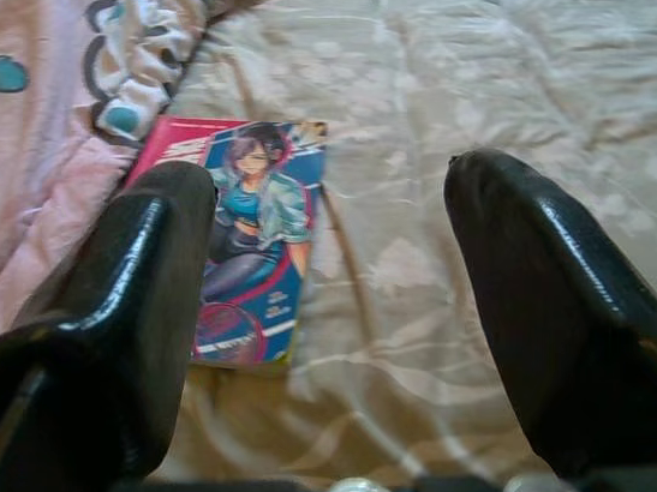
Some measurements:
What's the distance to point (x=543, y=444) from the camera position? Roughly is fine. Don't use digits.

Seven centimetres.

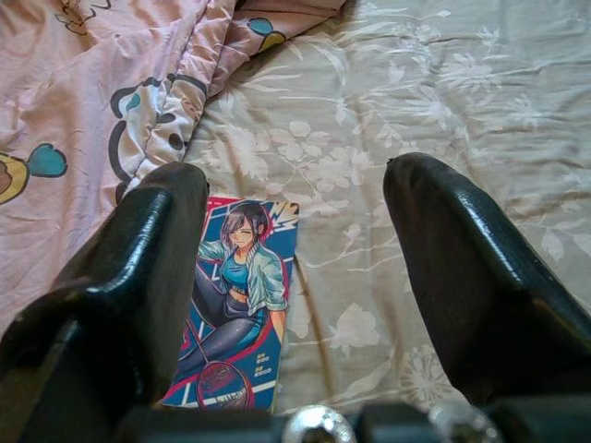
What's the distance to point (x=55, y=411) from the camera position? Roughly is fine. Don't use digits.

Five centimetres.

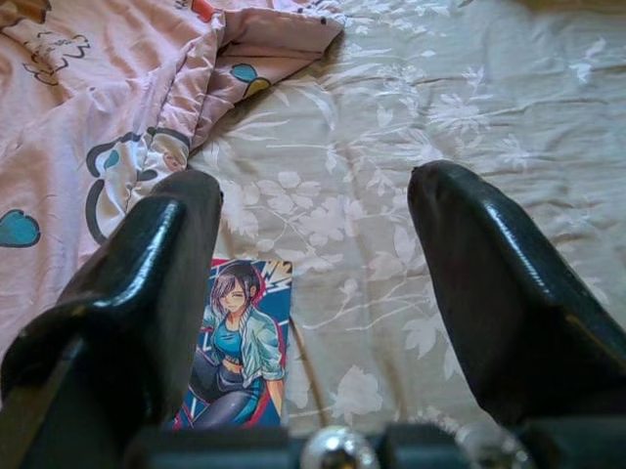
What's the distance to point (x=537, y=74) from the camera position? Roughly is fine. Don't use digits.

Sixty-three centimetres.

